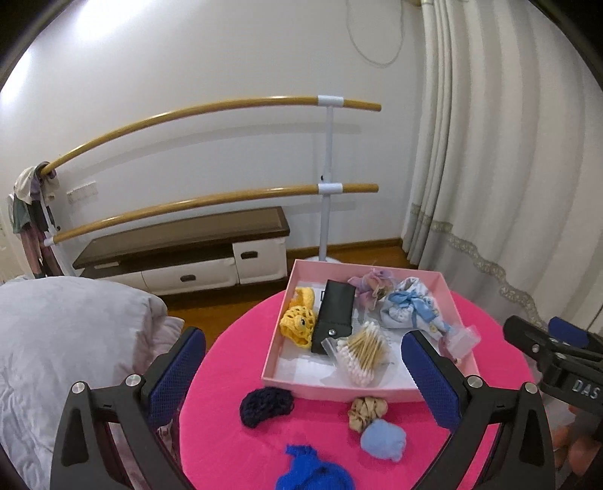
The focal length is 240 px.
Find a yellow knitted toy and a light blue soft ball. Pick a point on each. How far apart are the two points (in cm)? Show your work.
Yellow knitted toy: pixel (298, 322), depth ≈ 34.4 cm
Light blue soft ball: pixel (384, 439), depth ≈ 20.6 cm
Offset in the image plane ≈ 15.3 cm
Depth offset = 34.4 − 20.6 = 13.8 cm
Total distance = √(offset in the image plane² + depth offset²) = √(15.3² + 13.8²) = 20.6 cm
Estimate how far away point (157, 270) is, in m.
1.21
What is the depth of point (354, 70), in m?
1.04
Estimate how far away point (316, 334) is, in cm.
34.8
